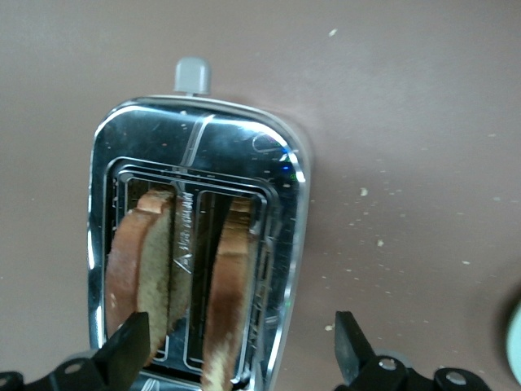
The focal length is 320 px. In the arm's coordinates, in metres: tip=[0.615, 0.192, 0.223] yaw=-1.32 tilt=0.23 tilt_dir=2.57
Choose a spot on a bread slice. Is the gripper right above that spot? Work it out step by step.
Bread slice: pixel (230, 288)
Going straight down, the gripper lands at: (249, 302)
Error right in the picture ≈ -0.008 m
Error up in the picture ≈ 0.011 m
Picture right, in the arm's axes = (cos(yaw), sin(yaw)) = (cos(-1.32), sin(-1.32)) = (0.248, -0.969)
Picture up, in the arm's axes = (-sin(yaw), cos(yaw)) = (0.969, 0.248)
Move = error right · picture right + error up · picture up = -0.008 · (0.248, -0.969) + 0.011 · (0.969, 0.248) = (0.009, 0.010) m
New position = tip + move = (0.615, 0.192) + (0.009, 0.010) = (0.624, 0.202) m
Distance to move = √(0.009² + 0.010²) = 0.013 m
Lined up (within 0.02 m)? 0.013 < 0.02, so yes
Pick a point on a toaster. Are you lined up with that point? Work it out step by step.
Toaster: pixel (214, 151)
Going straight down, the gripper lands at: (249, 302)
Error right in the picture ≈ -0.026 m
Error up in the picture ≈ 0.083 m
Picture right, in the arm's axes = (cos(yaw), sin(yaw)) = (cos(-1.32), sin(-1.32)) = (0.248, -0.969)
Picture up, in the arm's axes = (-sin(yaw), cos(yaw)) = (0.969, 0.248)
Move = error right · picture right + error up · picture up = -0.026 · (0.248, -0.969) + 0.083 · (0.969, 0.248) = (0.074, 0.046) m
New position = tip + move = (0.615, 0.192) + (0.074, 0.046) = (0.689, 0.238) m
Distance to move = √(0.074² + 0.046²) = 0.087 m
Lined up (within 0.02 m)? 0.087 ≥ 0.02, so no
